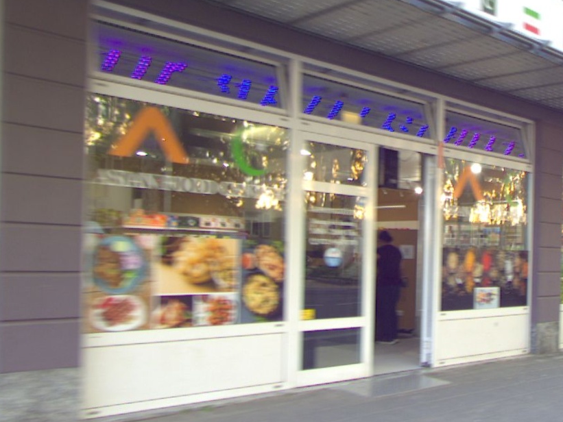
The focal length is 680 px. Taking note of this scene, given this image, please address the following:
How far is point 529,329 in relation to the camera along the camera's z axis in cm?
842

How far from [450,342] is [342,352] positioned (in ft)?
4.76

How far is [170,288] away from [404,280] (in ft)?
16.4

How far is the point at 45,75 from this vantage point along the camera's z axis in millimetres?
4859

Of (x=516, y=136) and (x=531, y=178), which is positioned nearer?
(x=531, y=178)

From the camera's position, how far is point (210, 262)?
18.8 feet

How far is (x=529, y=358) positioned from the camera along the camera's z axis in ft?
26.0

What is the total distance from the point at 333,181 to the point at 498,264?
276 cm

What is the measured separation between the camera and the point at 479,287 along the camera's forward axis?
7.86 metres

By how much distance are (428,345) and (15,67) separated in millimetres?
4886

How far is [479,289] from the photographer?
25.8 ft

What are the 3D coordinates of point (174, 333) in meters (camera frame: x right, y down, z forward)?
(-0.83, 0.95, 5.51)

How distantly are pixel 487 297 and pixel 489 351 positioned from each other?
24.9 inches

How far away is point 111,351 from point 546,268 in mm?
5754

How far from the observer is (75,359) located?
193 inches

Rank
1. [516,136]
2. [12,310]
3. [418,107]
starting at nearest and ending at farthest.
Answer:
[12,310]
[418,107]
[516,136]

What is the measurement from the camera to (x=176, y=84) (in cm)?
659

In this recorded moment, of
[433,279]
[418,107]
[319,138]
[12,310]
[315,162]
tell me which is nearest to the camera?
[12,310]

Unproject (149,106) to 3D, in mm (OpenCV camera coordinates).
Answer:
(-982, -762, 5421)

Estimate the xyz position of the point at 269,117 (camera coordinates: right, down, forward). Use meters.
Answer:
(-0.09, -0.79, 6.13)

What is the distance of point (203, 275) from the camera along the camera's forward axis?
18.7 feet

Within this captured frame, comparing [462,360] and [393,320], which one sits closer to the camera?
[462,360]

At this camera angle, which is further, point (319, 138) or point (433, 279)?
point (433, 279)
